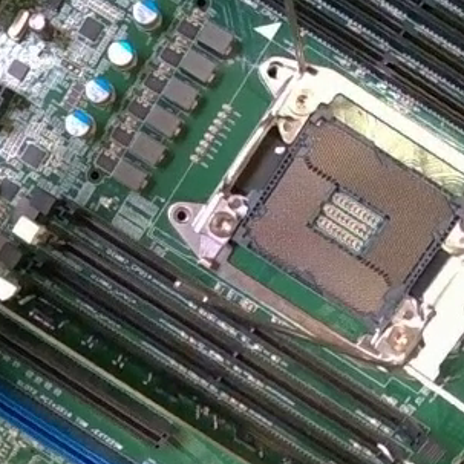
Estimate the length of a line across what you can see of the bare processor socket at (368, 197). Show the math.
True span ≈ 7.8 cm
Edge pixels: (289, 319), (419, 121)
Span in the image = √((419 - 289)² + (319 - 121)²) = 237 px
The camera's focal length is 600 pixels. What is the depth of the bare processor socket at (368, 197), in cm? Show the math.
Distance from the camera = focal length · true span / span in the image = 600 · 7.8 / 237 = 19.7 cm
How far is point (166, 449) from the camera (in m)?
0.217
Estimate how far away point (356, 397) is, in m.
0.202
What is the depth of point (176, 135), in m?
0.203
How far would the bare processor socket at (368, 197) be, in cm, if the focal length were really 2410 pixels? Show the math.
Distance from the camera = focal length · true span / span in the image = 2410 · 7.8 / 237 = 79.3 cm
